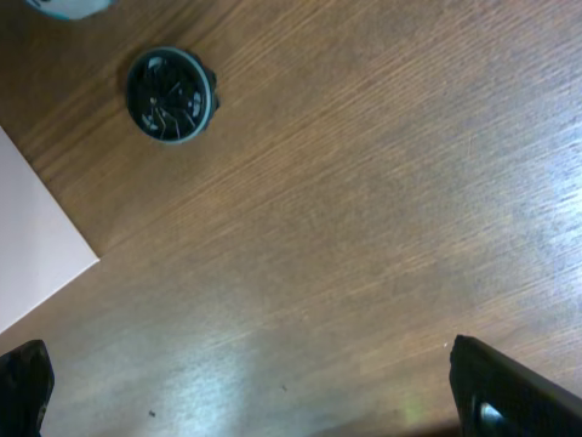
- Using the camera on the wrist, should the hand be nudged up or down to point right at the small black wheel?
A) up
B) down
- A
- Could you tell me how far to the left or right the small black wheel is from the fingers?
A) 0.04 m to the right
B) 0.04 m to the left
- B
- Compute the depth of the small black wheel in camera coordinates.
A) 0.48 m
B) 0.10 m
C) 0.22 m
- C
